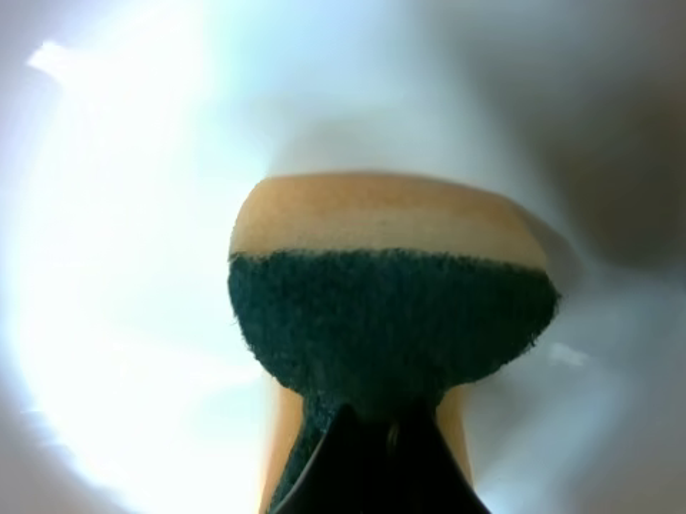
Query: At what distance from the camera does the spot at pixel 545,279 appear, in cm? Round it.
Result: About 10 cm.
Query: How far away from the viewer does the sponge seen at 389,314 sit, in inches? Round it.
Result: About 3 in from the camera.
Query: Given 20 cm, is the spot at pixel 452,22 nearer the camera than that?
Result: yep
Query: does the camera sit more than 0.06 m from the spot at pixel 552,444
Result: yep
